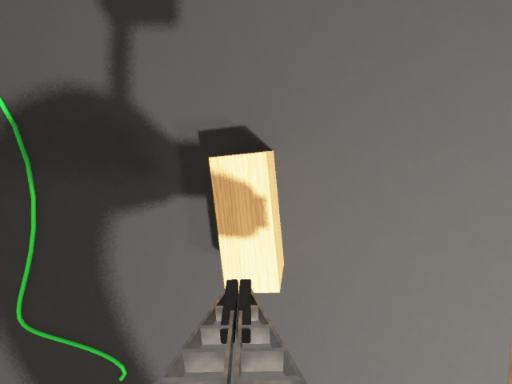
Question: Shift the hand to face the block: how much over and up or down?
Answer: 0.4 cm right and 0.5 cm up.

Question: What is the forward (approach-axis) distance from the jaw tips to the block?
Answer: 6.3 cm.

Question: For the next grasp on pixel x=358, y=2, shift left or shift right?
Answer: Right.

